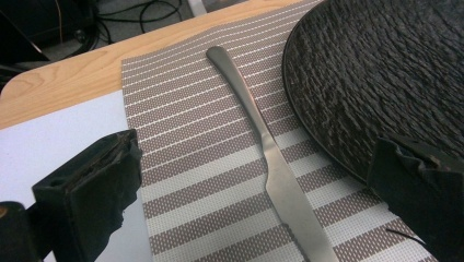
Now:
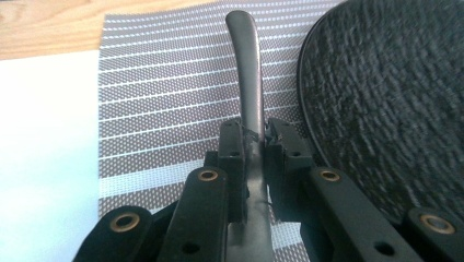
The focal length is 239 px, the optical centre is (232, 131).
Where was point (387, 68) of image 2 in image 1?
[363, 54]
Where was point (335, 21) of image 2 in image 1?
[308, 25]
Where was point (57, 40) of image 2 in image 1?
[87, 88]
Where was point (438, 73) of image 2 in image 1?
[409, 49]
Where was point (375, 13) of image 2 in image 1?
[344, 10]
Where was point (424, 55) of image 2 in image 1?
[394, 36]
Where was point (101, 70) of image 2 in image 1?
[126, 104]
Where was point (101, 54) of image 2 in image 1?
[124, 92]
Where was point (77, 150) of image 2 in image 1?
hidden
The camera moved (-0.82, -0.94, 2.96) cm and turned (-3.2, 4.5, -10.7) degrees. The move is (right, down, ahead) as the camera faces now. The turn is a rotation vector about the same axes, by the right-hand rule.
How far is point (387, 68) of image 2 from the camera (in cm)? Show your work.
Same point in image 1: (363, 54)
Lens distortion: small
Without the rotation = (363, 54) rotated by (3.2, -4.5, 10.7) degrees = (354, 66)
Shift in x = 354 - 387 = -33 px
Pixels from centre = 354 - 232 = 122 px
Depth = (focal length × move right - pixels from centre × move ahead) / shift = (239 × (-0.82) - 122 × 2.96) / (-33) = (-195.98 - 361.12) / (-33) = -557.1 / (-33) = 16.9 cm
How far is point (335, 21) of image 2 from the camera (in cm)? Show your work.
Same point in image 1: (308, 25)
Lens distortion: small
Without the rotation = (308, 25) rotated by (3.2, -4.5, 10.7) degrees = (309, 26)
Shift in x = 309 - 335 = -26 px
Pixels from centre = 309 - 232 = 77 px
Depth = (focal length × move right - pixels from centre × move ahead) / shift = (239 × (-0.82) - 77 × 2.96) / (-26) = (-195.98 - 227.92) / (-26) = -423.9 / (-26) = 16.3 cm
